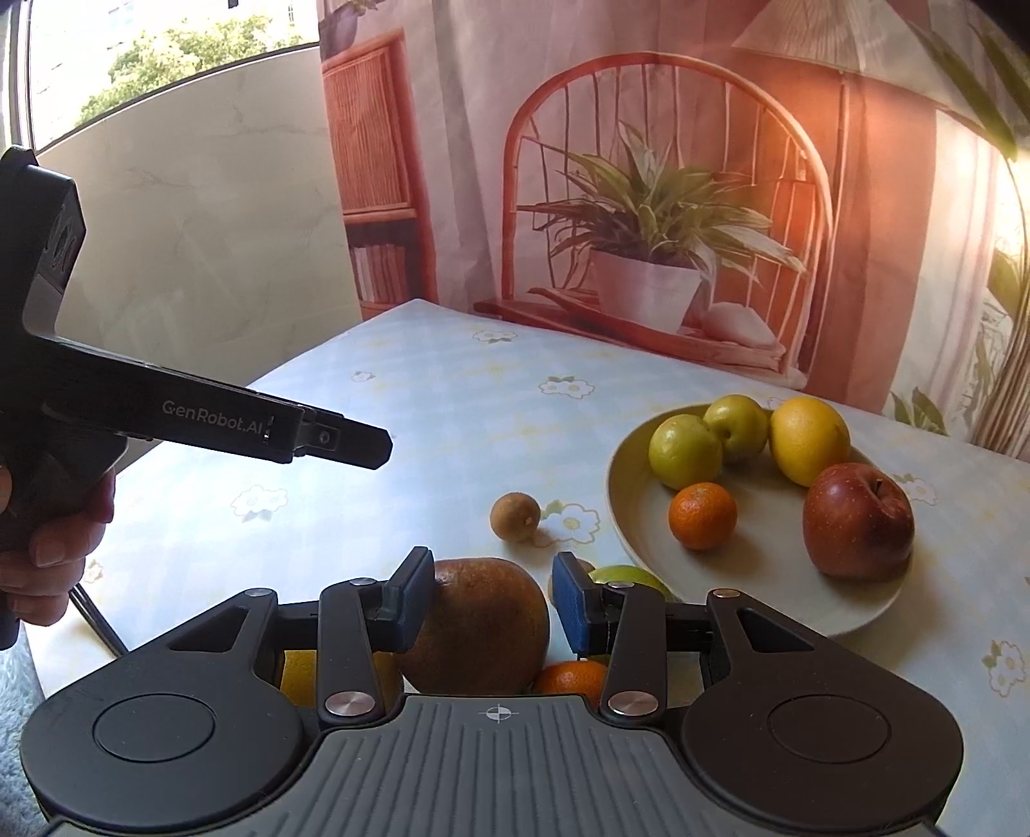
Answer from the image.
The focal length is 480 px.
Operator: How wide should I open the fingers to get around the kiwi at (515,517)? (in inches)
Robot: Roughly 1.0 inches.
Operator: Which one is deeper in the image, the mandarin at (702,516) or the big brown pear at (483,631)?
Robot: The mandarin.
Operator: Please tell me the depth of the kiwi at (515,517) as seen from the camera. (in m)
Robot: Roughly 0.253 meters.
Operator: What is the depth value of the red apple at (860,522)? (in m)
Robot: Roughly 0.177 meters.
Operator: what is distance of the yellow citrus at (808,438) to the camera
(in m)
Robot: Roughly 0.248 meters.
